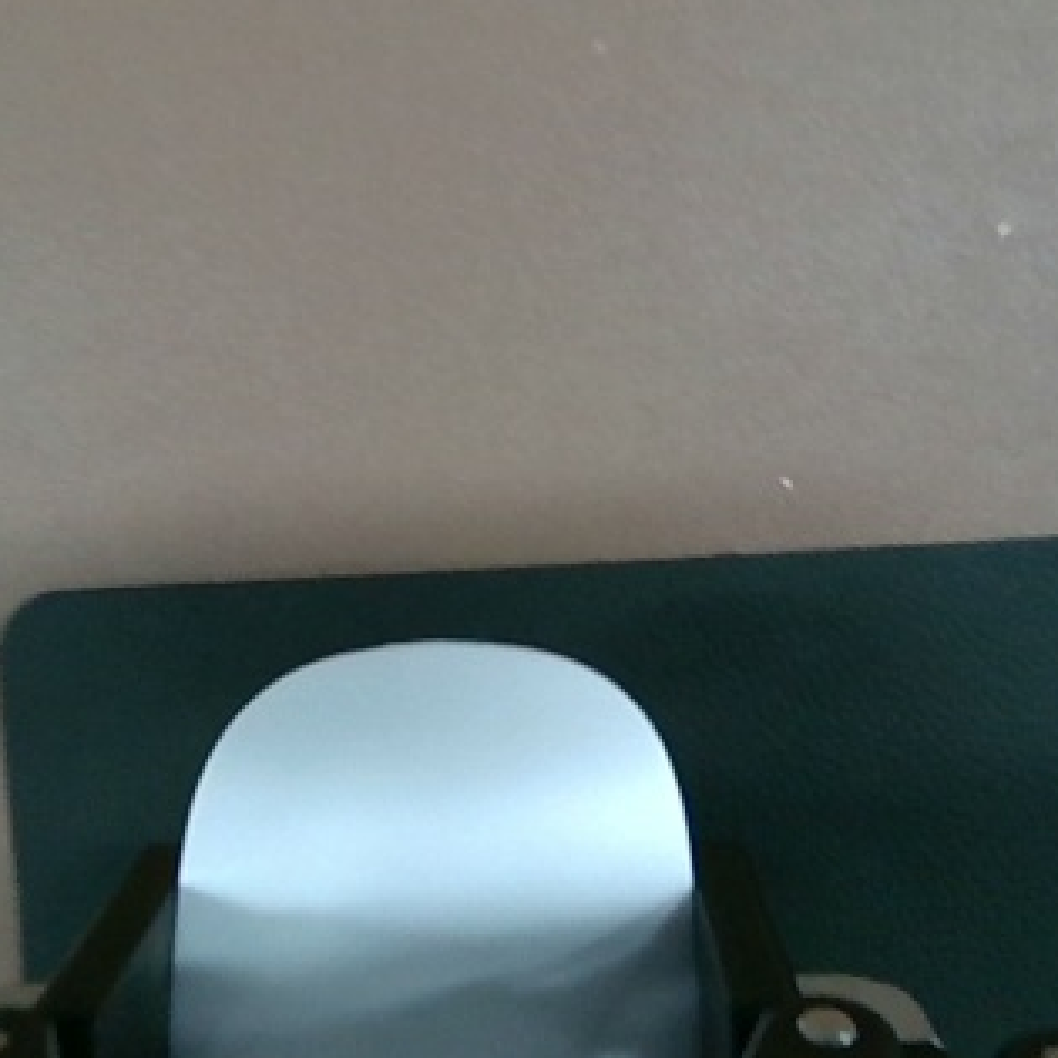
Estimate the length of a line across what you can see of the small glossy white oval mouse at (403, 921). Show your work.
True span: about 5.8 cm
Opposite edges: (176, 921), (703, 921)
Span in the image = 703 - 176 = 527 px
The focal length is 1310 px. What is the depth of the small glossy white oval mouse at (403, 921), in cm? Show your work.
Distance from the camera = focal length * true span / span in the image = 1310 * 5.8 / 527 = 14.4 cm
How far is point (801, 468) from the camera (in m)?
0.198
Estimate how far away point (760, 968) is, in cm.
12.6
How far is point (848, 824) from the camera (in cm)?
19.8
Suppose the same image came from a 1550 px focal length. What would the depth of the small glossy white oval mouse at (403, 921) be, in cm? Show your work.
Distance from the camera = focal length * true span / span in the image = 1550 * 5.8 / 527 = 17.1 cm
